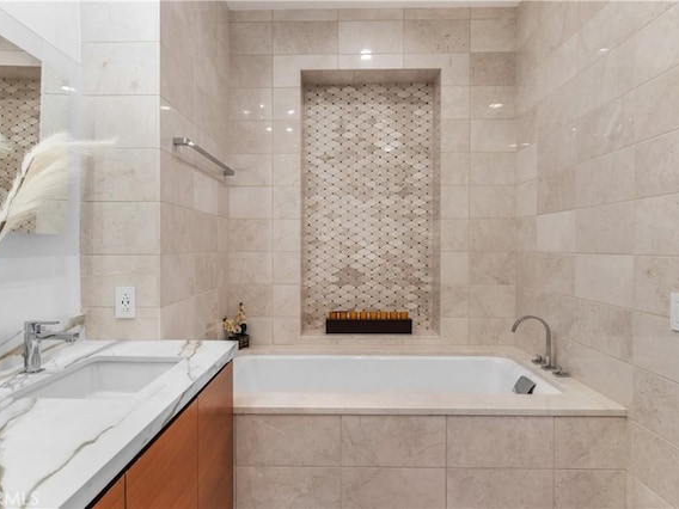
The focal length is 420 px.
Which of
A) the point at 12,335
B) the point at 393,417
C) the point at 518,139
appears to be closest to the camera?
the point at 12,335

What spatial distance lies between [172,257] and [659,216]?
6.12 feet

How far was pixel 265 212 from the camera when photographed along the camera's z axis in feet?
9.18

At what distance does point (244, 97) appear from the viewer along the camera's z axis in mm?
2779

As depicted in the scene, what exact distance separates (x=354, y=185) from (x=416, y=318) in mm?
1044

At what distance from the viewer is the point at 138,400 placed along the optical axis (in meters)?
0.99

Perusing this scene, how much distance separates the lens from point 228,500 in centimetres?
160

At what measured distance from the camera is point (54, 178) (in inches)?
45.6

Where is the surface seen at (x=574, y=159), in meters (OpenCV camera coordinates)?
(1.13, -0.46, 2.06)

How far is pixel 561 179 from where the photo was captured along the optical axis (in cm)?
218

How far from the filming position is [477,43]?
276 centimetres

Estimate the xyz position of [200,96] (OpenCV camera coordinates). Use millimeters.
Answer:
(-722, -820, 2183)

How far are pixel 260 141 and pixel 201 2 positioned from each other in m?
0.84

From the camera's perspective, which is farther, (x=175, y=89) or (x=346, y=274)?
(x=346, y=274)

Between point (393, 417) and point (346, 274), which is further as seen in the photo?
point (346, 274)

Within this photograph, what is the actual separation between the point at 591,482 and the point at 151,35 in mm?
2477

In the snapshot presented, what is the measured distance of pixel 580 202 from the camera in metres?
2.01

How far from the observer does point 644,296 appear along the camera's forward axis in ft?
5.14

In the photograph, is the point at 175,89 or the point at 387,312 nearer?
the point at 175,89

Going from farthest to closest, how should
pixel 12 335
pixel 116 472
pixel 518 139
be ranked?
1. pixel 518 139
2. pixel 12 335
3. pixel 116 472

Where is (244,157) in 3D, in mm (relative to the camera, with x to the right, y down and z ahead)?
(-629, -643, 2788)

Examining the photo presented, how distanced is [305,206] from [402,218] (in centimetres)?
69

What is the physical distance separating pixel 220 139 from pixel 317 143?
72 centimetres
